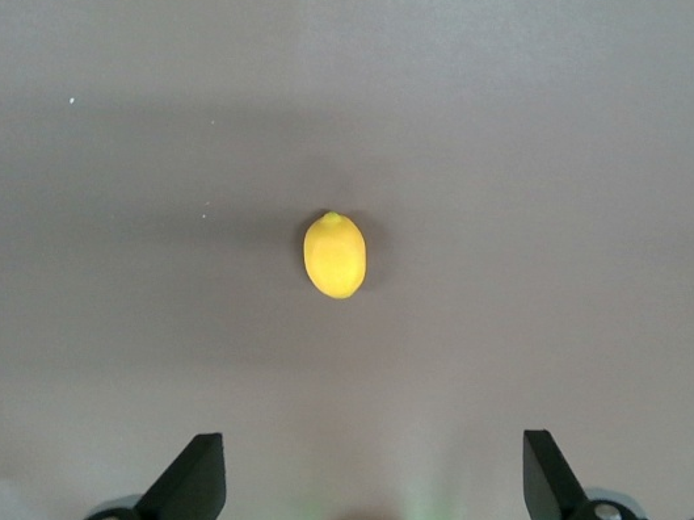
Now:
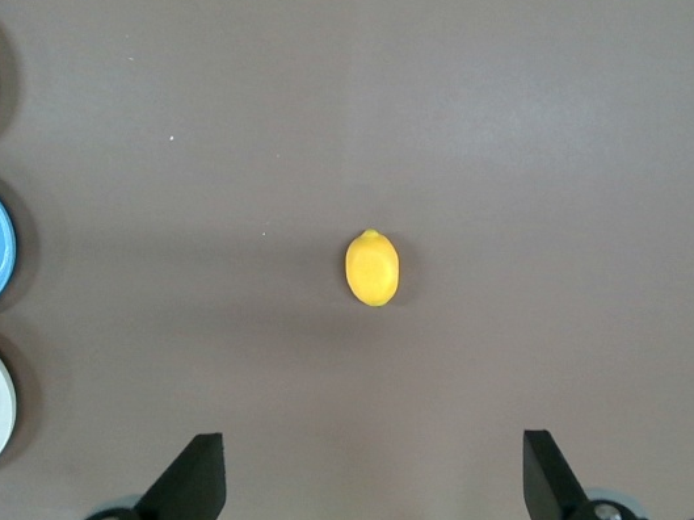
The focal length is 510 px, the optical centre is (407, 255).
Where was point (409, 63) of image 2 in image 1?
[372, 4]
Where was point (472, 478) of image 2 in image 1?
[448, 455]
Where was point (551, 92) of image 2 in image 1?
[546, 43]
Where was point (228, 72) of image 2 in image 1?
[137, 14]
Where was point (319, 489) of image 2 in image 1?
[289, 473]
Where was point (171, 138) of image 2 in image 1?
[71, 100]
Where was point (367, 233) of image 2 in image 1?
[328, 217]
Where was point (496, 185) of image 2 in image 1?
[477, 156]
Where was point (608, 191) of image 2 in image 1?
[604, 160]
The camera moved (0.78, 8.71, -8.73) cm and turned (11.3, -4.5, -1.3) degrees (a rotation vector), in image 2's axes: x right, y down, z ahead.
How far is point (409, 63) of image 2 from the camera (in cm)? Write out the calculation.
Same point in image 1: (372, 4)
Lens distortion: small
Corrected for the turn = (372, 4) rotated by (-11.3, 4.5, 1.3) degrees = (417, 119)
Parallax in y = 119 - 63 = 56 px
Pixels from centre = 119 - 255 = -136 px
Depth = (focal length * move down - pixels from centre * move ahead) / parallax = (510 * 8.71 - (-136) * (-8.73)) / 56 = (4442.1 - 1187.28) / 56 = 3254.82 / 56 = 58.1 cm
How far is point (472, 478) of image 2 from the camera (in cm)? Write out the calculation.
Same point in image 1: (448, 455)
Lens distortion: small
Corrected for the turn = (448, 455) rotated by (-11.3, 4.5, 1.3) degrees = (489, 587)
Parallax in y = 587 - 478 = 109 px
Pixels from centre = 587 - 255 = 332 px
Depth = (focal length * move down - pixels from centre * move ahead) / parallax = (510 * 8.71 - 332 * (-8.73)) / 109 = (4442.1 - (-2898.36)) / 109 = 7340.46 / 109 = 67.3 cm
